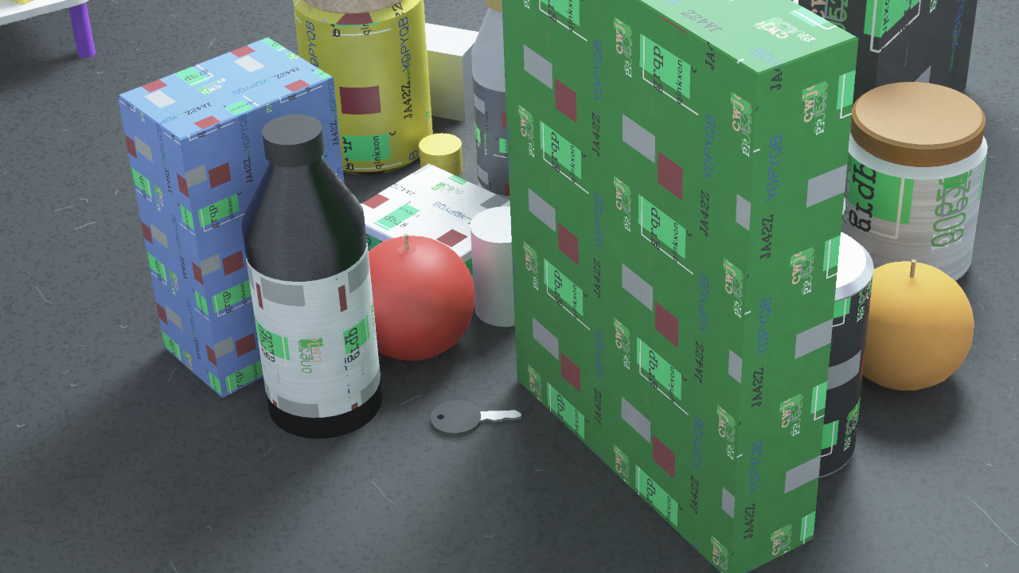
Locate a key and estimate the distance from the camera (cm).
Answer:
[465,418], 96.5 cm

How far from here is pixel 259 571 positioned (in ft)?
2.884

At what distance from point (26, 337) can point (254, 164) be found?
211mm

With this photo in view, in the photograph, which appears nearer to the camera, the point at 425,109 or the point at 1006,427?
the point at 1006,427

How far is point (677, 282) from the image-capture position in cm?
80.6

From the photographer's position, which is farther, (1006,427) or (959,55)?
(959,55)

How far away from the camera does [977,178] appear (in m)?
1.013

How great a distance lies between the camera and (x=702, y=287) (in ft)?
2.588

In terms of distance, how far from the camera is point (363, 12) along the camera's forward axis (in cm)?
110.7

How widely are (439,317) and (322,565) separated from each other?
0.164 metres

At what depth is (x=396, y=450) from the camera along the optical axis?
0.950 metres

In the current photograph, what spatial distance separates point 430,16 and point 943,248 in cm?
49.6

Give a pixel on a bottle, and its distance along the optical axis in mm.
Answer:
[310,288], 901 mm

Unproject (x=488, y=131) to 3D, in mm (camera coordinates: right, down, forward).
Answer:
(-13, -97, 1102)

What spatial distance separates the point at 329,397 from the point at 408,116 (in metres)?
0.276

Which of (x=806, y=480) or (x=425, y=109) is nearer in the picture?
(x=806, y=480)

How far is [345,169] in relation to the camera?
1.171 m

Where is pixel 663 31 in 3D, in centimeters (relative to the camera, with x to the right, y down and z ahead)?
(6.5, -10.8, 74.5)

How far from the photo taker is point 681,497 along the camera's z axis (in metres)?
0.875
